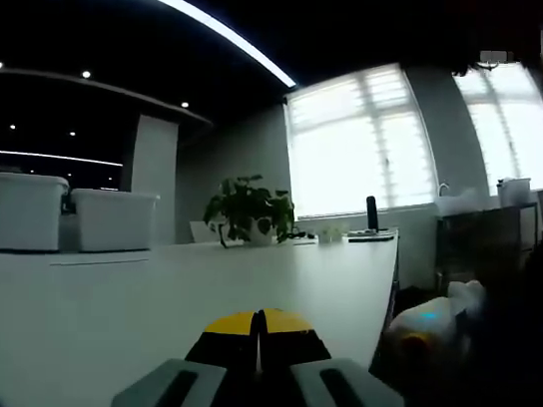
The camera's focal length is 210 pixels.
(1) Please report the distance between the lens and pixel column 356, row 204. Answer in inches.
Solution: I'd estimate 82.7 inches.
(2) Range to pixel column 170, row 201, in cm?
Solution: 282.1 centimetres.
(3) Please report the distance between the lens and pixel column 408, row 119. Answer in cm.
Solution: It's about 179.4 centimetres away.
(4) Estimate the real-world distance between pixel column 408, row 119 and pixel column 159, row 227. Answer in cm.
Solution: Just about 340.3 centimetres.
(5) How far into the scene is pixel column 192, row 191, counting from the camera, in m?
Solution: That's 3.463 metres.
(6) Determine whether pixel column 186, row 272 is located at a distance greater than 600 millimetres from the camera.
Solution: no
